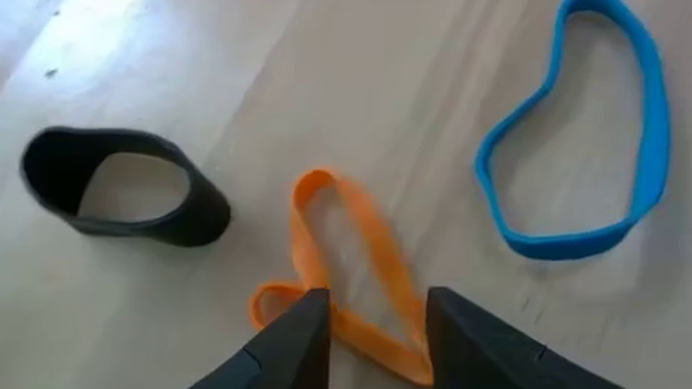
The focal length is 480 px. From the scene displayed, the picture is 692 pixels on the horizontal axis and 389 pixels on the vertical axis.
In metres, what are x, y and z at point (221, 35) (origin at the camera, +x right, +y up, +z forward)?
(-0.040, 0.050, 0.156)

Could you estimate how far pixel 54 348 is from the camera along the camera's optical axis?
0.13m

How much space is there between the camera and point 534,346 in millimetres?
75

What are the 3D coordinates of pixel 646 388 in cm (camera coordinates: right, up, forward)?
(6.3, -4.0, 9.8)

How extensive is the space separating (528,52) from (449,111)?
27mm

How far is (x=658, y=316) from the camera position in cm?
10.2

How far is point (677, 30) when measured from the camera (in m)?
0.13

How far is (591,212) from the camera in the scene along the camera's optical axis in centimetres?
11.3

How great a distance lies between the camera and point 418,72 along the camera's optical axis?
0.449 ft

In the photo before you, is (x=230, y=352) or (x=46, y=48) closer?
(x=230, y=352)

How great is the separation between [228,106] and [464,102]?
6.8cm

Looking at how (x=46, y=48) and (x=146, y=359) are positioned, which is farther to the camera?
(x=46, y=48)

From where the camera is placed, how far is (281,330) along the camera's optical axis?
0.261 feet

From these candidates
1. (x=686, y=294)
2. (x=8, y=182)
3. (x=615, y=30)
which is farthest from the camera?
(x=8, y=182)

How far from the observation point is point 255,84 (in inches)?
5.76

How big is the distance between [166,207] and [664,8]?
0.473 ft

